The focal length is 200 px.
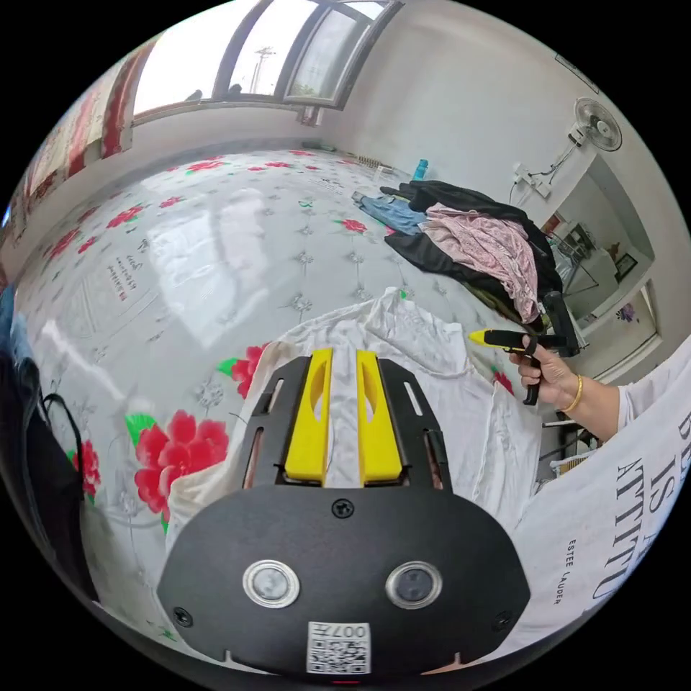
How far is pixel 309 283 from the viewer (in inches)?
14.92

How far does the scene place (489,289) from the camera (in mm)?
552

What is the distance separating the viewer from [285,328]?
31.5 cm

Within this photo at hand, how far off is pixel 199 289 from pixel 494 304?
0.810 metres

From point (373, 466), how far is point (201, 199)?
844 millimetres

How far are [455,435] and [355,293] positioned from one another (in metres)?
0.328

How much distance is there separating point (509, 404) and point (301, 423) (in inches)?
19.74

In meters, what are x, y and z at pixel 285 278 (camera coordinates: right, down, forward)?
(-0.122, -0.140, 0.368)

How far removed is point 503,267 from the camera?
54.7cm

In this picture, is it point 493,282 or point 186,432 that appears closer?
point 186,432

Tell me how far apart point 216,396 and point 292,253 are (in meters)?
0.337

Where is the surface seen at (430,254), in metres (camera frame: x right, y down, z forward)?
(0.260, -0.307, 0.570)

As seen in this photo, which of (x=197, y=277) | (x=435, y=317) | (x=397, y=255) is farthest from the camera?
(x=397, y=255)

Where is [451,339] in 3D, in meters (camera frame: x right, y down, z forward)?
(0.224, -0.026, 0.405)

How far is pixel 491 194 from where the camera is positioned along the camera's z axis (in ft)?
3.769

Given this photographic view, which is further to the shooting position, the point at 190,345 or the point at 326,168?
the point at 326,168

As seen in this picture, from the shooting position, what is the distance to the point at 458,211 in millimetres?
627

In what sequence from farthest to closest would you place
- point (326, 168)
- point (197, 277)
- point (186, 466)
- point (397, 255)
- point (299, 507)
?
point (326, 168), point (397, 255), point (197, 277), point (186, 466), point (299, 507)

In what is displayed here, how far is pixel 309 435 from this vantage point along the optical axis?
0.237 feet

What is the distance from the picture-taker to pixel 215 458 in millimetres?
197

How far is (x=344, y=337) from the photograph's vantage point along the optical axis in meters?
0.335

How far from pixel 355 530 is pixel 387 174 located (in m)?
1.972

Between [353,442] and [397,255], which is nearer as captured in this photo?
[353,442]
